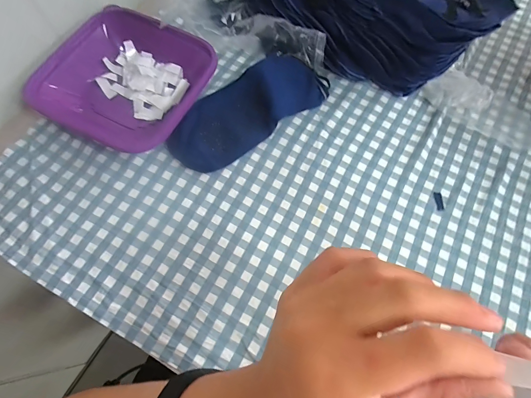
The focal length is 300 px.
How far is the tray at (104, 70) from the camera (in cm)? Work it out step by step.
Endpoints: (59, 46), (188, 110)
Actual size ≈ 18.6 cm
Size in pixels = √((188 - 59)² + (110 - 46)²) = 144 px
Distance from the camera = focal length · actual size / size in pixels = 300 · 18.6 / 144 = 38.8 cm
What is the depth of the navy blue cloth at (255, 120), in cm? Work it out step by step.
Endpoints: (176, 159), (313, 70)
Actual size ≈ 20.8 cm
Size in pixels = √((313 - 176)² + (159 - 70)²) = 163 px
Distance from the camera = focal length · actual size / size in pixels = 300 · 20.8 / 163 = 38.3 cm
